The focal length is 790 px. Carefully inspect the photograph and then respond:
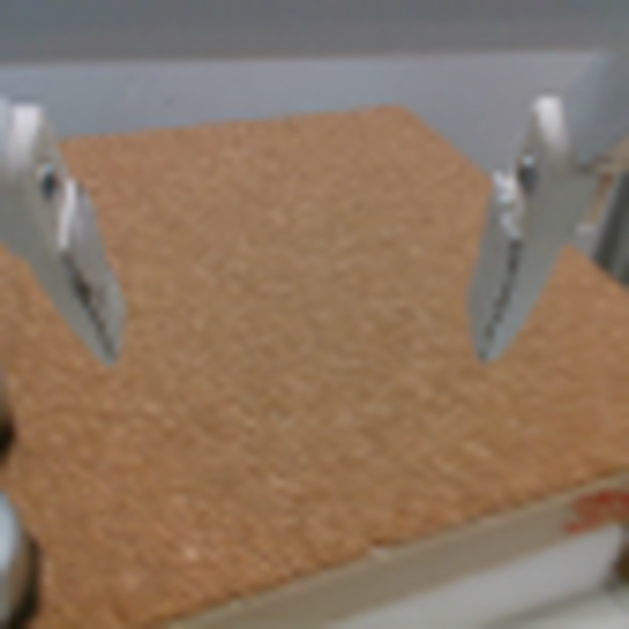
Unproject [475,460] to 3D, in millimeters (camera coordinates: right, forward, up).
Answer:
(68, 352, -65)

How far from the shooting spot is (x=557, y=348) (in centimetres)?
42.0

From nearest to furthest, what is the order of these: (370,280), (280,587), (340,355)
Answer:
1. (280,587)
2. (340,355)
3. (370,280)

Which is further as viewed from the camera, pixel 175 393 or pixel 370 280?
pixel 370 280

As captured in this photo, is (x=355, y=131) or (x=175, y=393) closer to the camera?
(x=175, y=393)

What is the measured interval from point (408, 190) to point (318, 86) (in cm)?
41.2

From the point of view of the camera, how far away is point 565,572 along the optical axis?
1.318 ft

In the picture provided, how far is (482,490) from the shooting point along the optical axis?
0.340m

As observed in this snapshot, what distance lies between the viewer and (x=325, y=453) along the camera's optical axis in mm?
350

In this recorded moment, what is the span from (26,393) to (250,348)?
10.9 centimetres

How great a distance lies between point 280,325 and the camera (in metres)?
0.421

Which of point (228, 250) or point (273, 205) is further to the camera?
point (273, 205)

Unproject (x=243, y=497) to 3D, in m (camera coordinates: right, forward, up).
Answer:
(-0.033, 0.328, -0.076)

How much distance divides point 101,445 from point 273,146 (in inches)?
12.22

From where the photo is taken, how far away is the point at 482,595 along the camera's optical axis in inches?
15.01

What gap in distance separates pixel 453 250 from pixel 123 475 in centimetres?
25.2

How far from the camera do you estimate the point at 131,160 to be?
21.88 inches

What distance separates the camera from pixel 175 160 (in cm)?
56.0

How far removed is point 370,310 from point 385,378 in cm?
5.5

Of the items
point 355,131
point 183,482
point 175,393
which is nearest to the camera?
point 183,482

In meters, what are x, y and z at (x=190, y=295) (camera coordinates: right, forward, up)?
(-0.073, 0.436, 0.011)

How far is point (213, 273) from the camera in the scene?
1.490 feet

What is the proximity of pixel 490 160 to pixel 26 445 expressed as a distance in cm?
80.6
